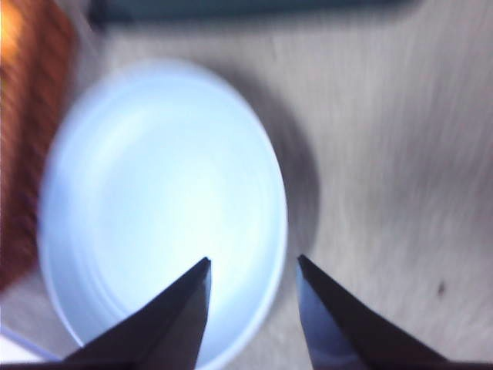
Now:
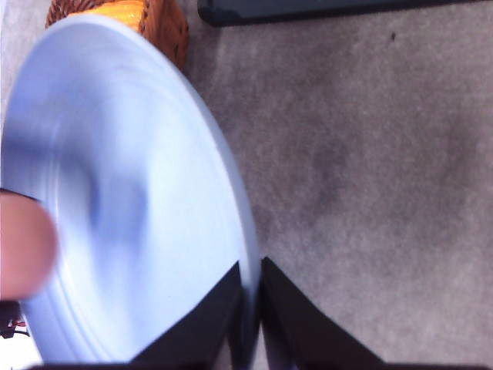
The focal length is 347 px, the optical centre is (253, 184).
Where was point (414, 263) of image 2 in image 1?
hidden
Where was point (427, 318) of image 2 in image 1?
hidden
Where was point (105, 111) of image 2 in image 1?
out of view
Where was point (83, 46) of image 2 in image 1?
out of view
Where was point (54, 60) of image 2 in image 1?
out of view
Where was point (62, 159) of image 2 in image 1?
out of view
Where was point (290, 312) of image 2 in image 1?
on the gripper
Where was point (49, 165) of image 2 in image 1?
out of view
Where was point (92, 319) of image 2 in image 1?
out of view
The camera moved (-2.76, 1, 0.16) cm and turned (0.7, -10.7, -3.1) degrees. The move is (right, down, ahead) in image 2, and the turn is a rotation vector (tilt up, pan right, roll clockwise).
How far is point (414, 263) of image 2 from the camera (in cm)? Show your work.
In image 1: hidden, so can't triangulate
Depth ≈ 19.0 cm
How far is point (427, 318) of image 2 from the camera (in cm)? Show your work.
In image 1: hidden, so can't triangulate
Depth ≈ 18.3 cm
